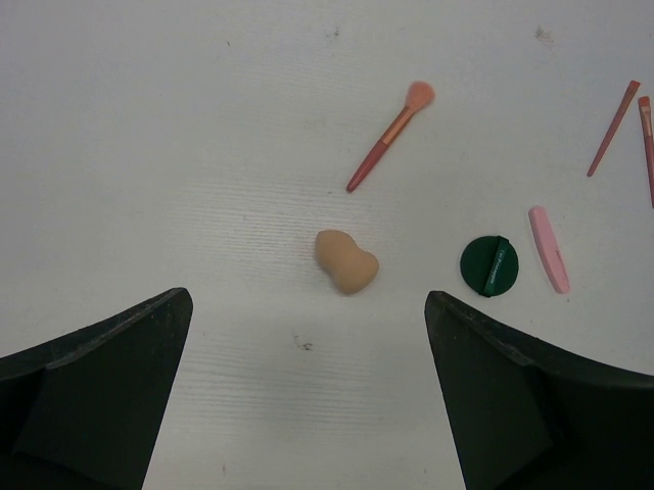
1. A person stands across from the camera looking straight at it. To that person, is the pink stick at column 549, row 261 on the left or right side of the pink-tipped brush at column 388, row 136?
left
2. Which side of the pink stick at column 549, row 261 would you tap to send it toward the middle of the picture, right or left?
right
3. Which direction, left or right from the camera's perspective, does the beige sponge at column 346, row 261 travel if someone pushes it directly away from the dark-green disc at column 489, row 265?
left
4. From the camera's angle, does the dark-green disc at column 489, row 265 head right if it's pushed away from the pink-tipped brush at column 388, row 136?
yes
